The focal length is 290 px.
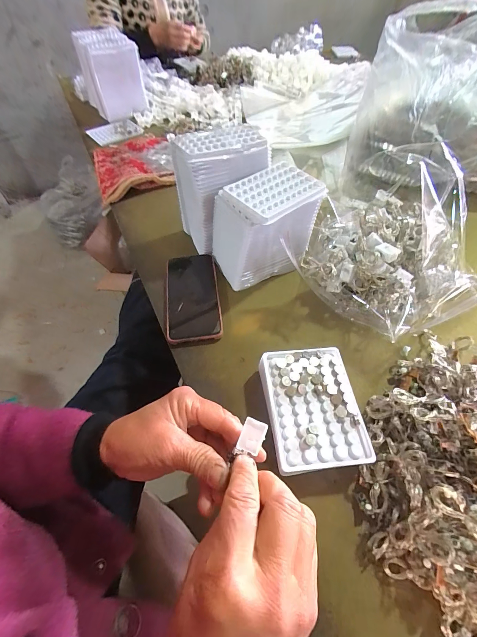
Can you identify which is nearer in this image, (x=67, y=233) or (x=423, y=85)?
(x=423, y=85)

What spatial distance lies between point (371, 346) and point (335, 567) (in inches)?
9.94

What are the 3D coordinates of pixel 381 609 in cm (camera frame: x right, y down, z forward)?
(12.4, 25.2, 25.1)

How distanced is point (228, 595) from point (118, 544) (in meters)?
0.270

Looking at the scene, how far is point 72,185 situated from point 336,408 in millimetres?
1782

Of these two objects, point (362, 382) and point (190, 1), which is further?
point (190, 1)

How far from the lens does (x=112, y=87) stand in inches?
31.55

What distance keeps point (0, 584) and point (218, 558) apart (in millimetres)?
175

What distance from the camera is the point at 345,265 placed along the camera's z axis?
0.389 meters

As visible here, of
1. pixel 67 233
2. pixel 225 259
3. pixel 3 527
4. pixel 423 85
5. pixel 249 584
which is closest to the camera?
pixel 249 584

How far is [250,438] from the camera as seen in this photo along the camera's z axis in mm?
245

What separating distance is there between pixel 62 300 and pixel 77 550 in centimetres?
128.2

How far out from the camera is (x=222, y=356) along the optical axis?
15.34 inches

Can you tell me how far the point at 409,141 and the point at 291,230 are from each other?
402 millimetres

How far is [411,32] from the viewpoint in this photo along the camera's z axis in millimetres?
526

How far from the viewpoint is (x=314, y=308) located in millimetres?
437

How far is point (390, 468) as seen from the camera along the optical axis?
29.8 cm

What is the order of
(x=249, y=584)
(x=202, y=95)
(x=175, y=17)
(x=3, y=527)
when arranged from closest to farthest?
1. (x=249, y=584)
2. (x=3, y=527)
3. (x=202, y=95)
4. (x=175, y=17)

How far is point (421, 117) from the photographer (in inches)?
21.34

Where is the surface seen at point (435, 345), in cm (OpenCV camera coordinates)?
(26.4, 3.6, 38.5)

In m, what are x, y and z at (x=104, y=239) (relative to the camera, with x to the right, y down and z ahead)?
(-0.577, -0.340, 1.241)

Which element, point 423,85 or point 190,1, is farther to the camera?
point 190,1

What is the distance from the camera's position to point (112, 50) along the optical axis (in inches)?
29.57
